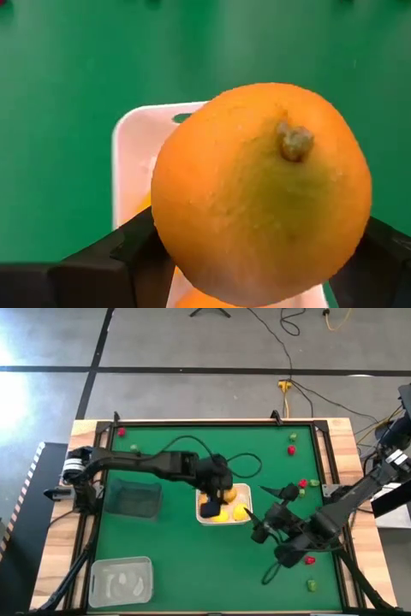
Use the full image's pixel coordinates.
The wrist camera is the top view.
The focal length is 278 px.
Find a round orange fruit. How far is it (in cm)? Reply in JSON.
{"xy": [261, 193], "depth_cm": 6.0}
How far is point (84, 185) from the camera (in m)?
0.25
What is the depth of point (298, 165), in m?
0.06
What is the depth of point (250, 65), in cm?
30.2
